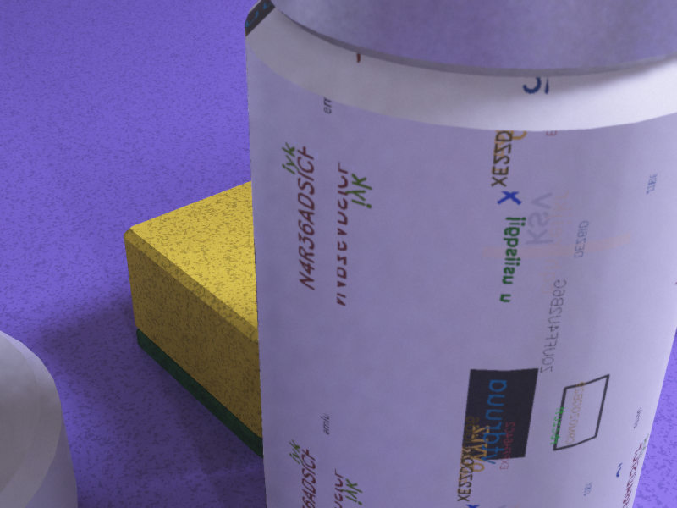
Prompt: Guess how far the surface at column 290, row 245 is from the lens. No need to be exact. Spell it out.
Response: Fifteen centimetres

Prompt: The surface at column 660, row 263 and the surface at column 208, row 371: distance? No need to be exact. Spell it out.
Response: Fourteen centimetres

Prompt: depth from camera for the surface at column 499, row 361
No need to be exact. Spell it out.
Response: Fourteen centimetres

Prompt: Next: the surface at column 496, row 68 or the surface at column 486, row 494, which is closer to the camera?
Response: The surface at column 496, row 68

